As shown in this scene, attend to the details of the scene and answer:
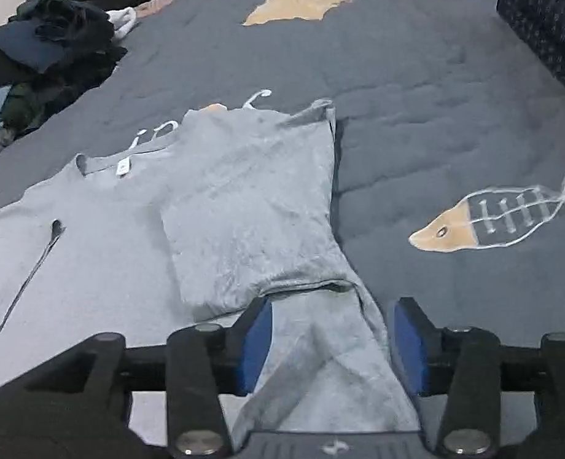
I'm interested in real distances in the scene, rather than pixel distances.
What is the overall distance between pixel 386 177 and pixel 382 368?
17.1cm

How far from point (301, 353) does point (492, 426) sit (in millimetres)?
215

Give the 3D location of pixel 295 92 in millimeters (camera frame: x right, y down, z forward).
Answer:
(14, -162, 527)

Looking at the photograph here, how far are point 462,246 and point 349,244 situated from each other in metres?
0.082

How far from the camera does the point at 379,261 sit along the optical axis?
30.7 centimetres

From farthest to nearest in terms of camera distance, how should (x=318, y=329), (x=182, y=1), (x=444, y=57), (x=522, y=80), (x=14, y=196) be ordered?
1. (x=182, y=1)
2. (x=14, y=196)
3. (x=444, y=57)
4. (x=522, y=80)
5. (x=318, y=329)

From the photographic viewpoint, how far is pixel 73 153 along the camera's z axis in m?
0.629

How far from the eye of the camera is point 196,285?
32.9cm

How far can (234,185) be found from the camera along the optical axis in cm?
41.0

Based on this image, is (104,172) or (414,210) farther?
(104,172)

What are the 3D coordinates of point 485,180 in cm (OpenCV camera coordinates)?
(15.1, -3.6, 31.8)

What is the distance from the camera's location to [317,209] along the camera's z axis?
0.347 meters

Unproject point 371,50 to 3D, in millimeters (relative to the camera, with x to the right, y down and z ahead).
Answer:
(110, -227, 543)

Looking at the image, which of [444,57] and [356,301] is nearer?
[356,301]

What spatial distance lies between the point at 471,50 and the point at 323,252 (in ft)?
1.051

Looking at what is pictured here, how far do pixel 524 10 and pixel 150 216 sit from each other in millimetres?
454

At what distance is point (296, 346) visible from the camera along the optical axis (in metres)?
0.273

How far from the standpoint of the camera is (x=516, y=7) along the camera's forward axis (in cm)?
43.4

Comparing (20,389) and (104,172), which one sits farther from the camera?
(104,172)

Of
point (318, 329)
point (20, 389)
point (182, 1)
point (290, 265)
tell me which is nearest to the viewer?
point (20, 389)

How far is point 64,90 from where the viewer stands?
0.828m

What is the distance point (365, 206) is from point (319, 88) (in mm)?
221

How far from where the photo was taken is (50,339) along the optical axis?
348 millimetres
